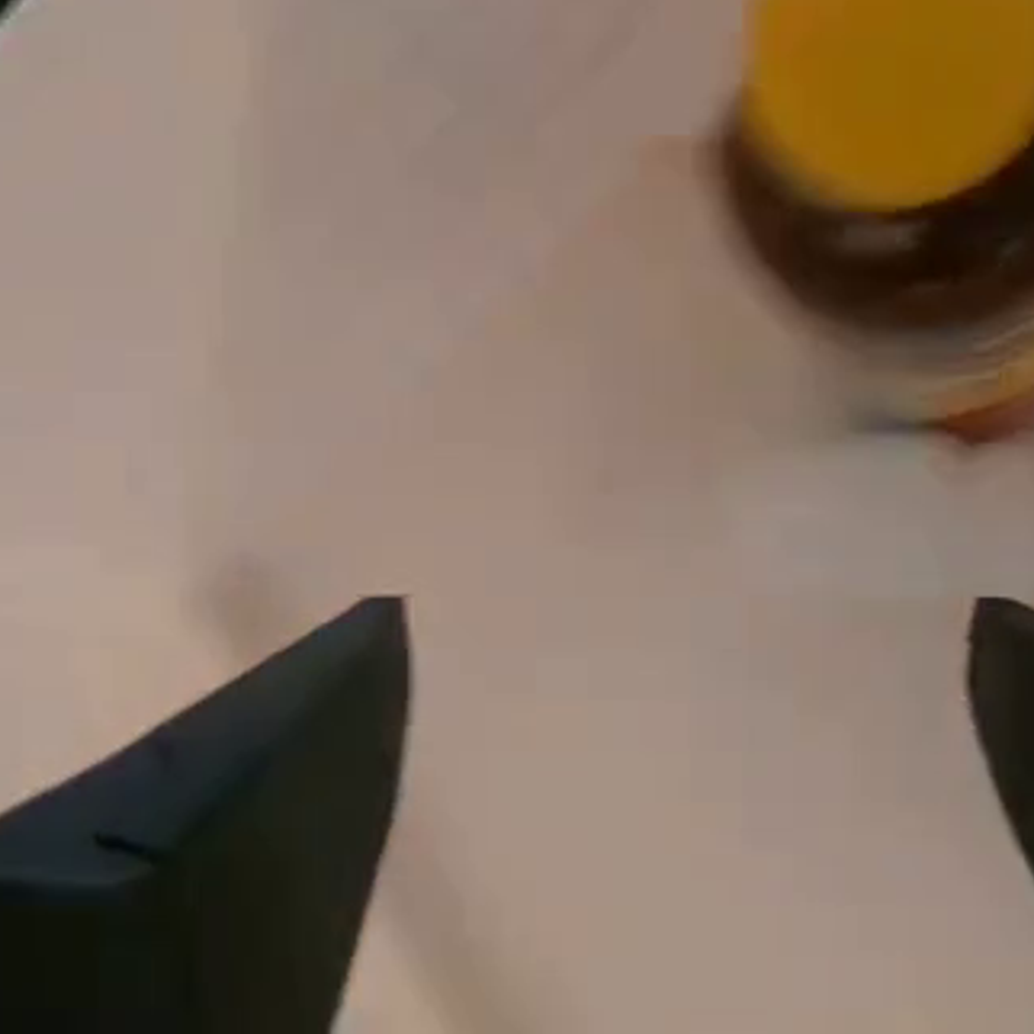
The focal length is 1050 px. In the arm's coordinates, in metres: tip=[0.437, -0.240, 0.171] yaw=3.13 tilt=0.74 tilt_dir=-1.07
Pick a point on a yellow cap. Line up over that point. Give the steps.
Yellow cap: pixel (913, 11)
Going straight down, the gripper lands at: (932, 700)
Offset right in the image ≈ 0.024 m
Offset up in the image ≈ 0.092 m
Image right, in the arm's axes = (cos(yaw), sin(yaw)) = (cos(3.13), sin(3.13)) = (-1.000, 0.012)
Image up, in the arm's axes = (-sin(yaw), cos(yaw)) = (-0.012, -1.000)
Move = offset right × image right + offset up × image up = 0.024 × (-1.000, 0.012) + 0.092 × (-0.012, -1.000) = (-0.025, -0.092) m
Goal = tip + move = (0.437, -0.240) + (-0.025, -0.092) = (0.412, -0.332) m
Distance to move = √((-0.025)² + (-0.092)²) = 0.095 m
Already lined up (within 0.02 m)? 0.095 ≥ 0.02, so no
